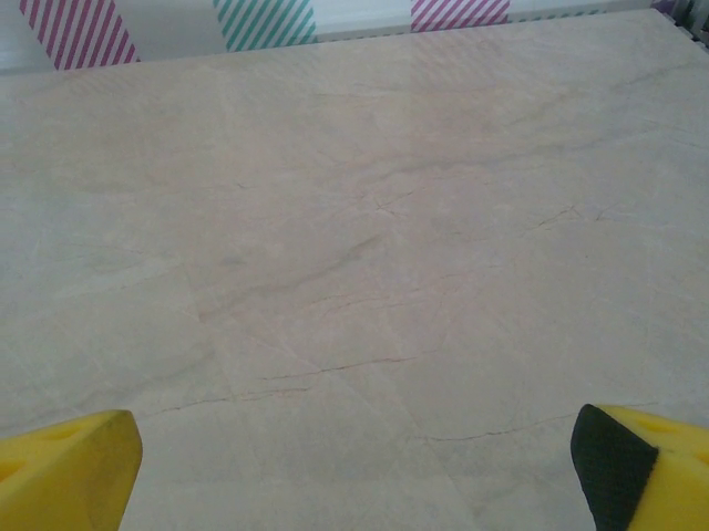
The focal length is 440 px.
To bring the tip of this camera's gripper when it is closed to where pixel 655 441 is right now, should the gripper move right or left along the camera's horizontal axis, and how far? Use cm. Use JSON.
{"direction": "right", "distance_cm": 5.0}

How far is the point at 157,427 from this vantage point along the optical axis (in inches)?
6.65

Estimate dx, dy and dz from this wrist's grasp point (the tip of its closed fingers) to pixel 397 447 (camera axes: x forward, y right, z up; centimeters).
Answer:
(6.2, 1.6, -3.0)

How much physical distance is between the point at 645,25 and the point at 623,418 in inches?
15.43

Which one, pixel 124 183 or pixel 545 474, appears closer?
pixel 545 474

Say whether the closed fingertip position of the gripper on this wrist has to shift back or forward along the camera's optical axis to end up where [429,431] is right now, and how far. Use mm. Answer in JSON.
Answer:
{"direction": "forward", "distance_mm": 65}

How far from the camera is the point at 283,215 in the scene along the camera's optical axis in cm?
24.2

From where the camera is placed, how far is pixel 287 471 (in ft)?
0.504

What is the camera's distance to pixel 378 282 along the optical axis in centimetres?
20.4

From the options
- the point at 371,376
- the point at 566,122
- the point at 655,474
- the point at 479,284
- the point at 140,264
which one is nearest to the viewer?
the point at 655,474

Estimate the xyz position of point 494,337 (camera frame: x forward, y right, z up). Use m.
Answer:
(0.180, 0.060, -0.029)

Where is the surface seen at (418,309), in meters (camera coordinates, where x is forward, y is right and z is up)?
(0.193, 0.030, -0.019)

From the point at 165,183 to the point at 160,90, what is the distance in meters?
0.131

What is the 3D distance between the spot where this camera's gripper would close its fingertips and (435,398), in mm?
81

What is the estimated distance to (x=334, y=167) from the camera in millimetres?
265

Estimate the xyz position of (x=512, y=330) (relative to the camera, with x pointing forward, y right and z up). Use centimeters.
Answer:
(18.1, 6.8, -2.6)

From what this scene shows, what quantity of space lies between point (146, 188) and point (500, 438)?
0.241 meters

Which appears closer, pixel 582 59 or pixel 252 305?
pixel 252 305

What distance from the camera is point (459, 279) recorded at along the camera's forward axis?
0.201 metres

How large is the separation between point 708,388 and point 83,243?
29.9 cm

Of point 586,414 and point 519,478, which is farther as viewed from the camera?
point 519,478

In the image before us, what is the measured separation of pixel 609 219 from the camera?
0.707ft

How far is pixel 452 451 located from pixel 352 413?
1.51 inches

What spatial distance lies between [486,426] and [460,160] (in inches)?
6.23

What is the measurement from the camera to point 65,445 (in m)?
0.074

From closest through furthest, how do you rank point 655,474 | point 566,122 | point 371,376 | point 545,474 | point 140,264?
1. point 655,474
2. point 545,474
3. point 371,376
4. point 140,264
5. point 566,122

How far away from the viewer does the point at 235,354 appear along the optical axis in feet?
0.614
